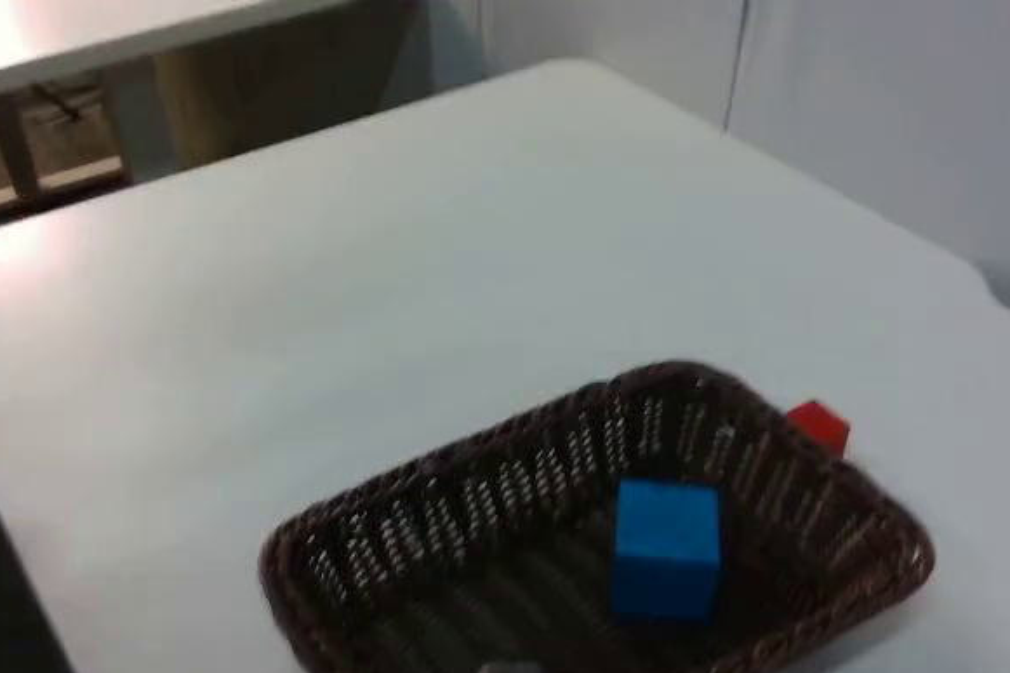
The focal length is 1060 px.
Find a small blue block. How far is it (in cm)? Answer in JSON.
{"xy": [668, 522], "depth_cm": 52.1}
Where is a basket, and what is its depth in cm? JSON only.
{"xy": [463, 560], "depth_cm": 57.4}
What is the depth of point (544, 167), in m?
0.918
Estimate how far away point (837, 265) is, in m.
0.805
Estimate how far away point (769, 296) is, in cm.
77.5
